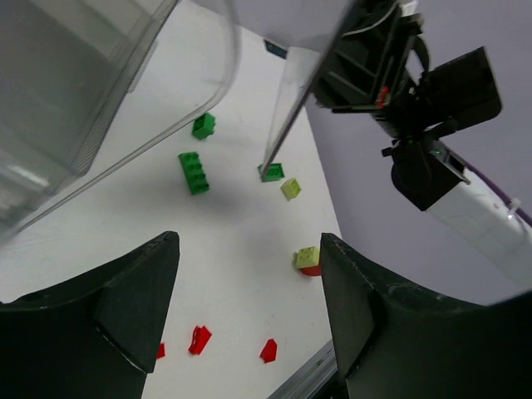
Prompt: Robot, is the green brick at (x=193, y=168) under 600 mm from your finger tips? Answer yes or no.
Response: Yes

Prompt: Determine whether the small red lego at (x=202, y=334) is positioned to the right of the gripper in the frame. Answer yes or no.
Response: No

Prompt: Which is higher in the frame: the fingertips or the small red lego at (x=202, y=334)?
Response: The fingertips

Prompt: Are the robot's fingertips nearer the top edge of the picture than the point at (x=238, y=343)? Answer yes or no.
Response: Yes

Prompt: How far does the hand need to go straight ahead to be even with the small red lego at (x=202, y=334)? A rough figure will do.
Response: Roughly 0.05 m

